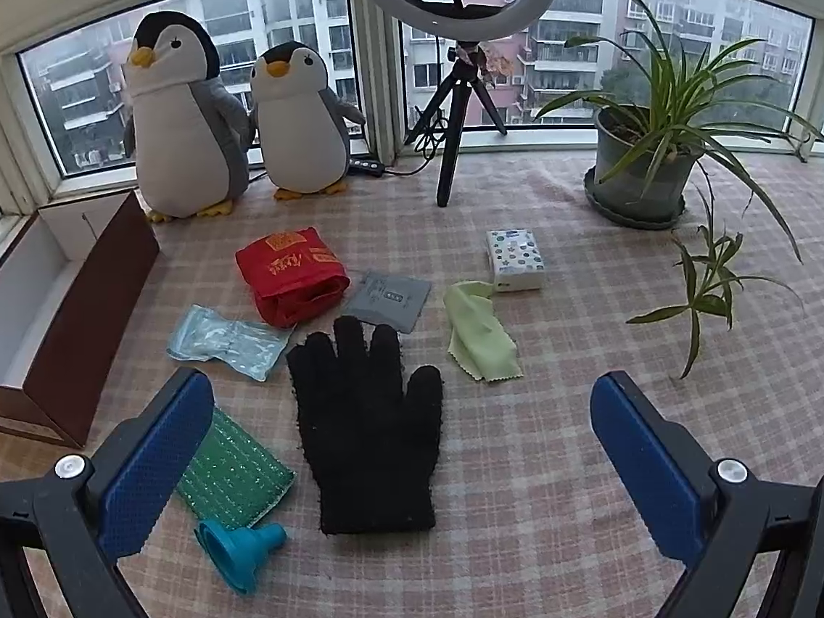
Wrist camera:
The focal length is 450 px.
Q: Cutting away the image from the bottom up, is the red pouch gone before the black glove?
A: No.
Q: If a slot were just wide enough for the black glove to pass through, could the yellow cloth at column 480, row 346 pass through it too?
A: Yes.
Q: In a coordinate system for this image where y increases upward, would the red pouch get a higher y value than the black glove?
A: Yes.
